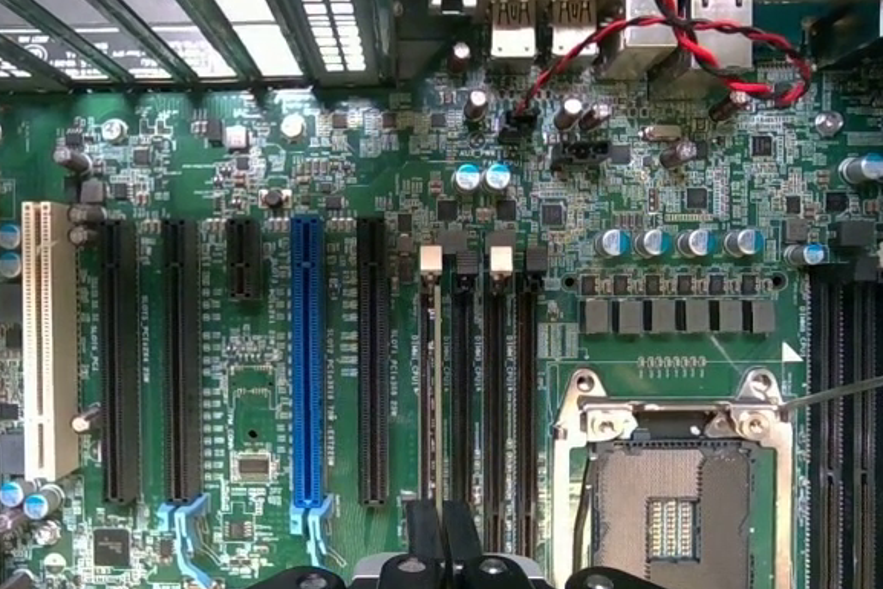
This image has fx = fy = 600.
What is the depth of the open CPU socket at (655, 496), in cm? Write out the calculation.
Real span ≈ 7.6 cm
Endpoints: (555, 495), (791, 499)
Span in pixels = √((791 - 555)² + (499 - 495)²) = 236 px
Distance = focal length · real span / span in pixels = 600 · 7.6 / 236 = 19.3 cm
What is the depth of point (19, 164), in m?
0.196
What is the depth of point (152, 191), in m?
0.196
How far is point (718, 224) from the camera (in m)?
0.192
